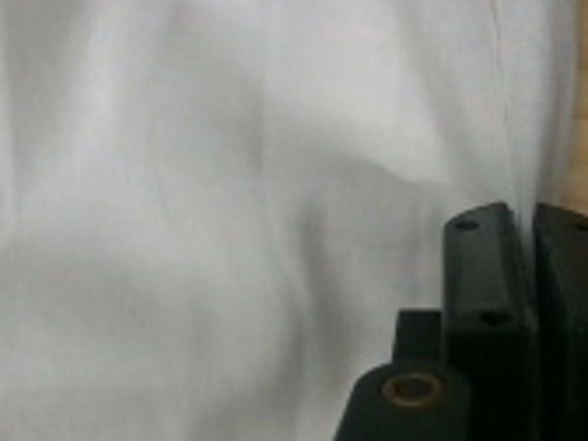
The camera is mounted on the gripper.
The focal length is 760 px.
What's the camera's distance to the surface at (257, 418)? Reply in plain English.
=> About 11.2 centimeters from the camera.
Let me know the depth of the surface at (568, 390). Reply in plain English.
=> Somewhere near 7.2 centimeters.
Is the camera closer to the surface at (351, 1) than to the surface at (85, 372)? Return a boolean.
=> False
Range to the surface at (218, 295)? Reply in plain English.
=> It's about 12.3 centimeters away.
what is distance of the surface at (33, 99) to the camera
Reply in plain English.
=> Depth: 15.8 centimeters.
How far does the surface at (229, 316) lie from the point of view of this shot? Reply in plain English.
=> 12.0 centimeters or so.
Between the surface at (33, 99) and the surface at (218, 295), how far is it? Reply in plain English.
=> Around 6.2 centimeters.
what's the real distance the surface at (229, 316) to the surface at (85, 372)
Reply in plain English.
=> It's about 2.3 centimeters.
